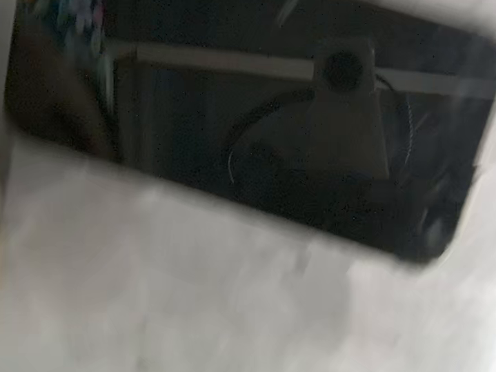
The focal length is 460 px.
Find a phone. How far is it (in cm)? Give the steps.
Position in the image: (310, 103)
Endpoints: (15, 19), (478, 153)
Span in pixels = √((478 − 15)² + (153 − 19)²) = 482 px
Actual span ≈ 15.3 cm
Distance from the camera = focal length × actual span / span in pixels = 460 × 15.3 / 482 = 14.6 cm
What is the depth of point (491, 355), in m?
0.151
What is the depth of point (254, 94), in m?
0.146
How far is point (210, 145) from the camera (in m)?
0.150
